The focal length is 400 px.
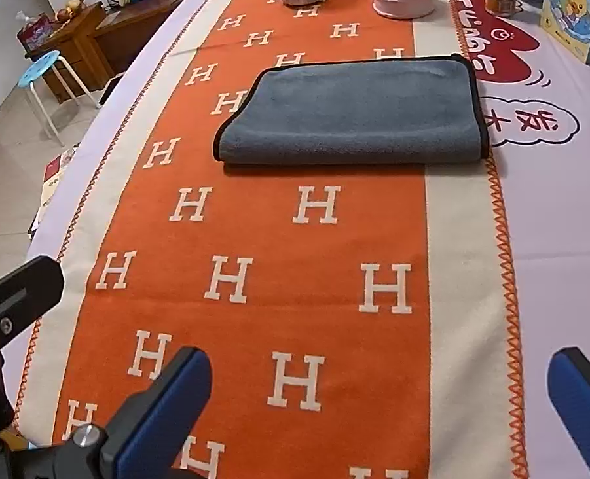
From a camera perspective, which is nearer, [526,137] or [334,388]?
[334,388]

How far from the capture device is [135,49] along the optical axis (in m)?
2.21

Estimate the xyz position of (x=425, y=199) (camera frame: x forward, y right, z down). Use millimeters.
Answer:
(373, 126, -39)

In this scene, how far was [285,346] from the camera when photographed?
13.13 inches

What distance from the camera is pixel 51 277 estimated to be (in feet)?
0.44

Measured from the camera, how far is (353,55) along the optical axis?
535mm

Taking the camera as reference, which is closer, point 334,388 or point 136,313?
point 334,388

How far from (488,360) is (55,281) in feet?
0.96

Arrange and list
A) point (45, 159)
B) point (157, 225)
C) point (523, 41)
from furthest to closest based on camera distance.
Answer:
point (45, 159) → point (523, 41) → point (157, 225)

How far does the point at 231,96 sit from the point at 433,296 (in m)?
0.40

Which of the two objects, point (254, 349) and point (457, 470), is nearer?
point (457, 470)

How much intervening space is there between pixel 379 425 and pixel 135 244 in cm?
32.7

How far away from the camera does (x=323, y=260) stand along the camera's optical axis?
36.7 cm

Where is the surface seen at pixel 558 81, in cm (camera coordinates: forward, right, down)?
(42.1, 34.4, -21.7)

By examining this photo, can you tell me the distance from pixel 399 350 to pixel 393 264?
3.13 inches

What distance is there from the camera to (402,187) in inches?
15.28

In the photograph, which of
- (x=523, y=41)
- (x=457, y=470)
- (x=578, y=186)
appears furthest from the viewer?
(x=523, y=41)

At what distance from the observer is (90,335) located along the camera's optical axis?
0.39m

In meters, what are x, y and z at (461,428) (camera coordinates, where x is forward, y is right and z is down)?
(0.257, 0.119, 0.144)

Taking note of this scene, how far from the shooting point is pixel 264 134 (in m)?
0.43

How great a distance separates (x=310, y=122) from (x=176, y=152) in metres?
0.19

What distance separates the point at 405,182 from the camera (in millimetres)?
391

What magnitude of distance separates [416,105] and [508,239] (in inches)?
7.63
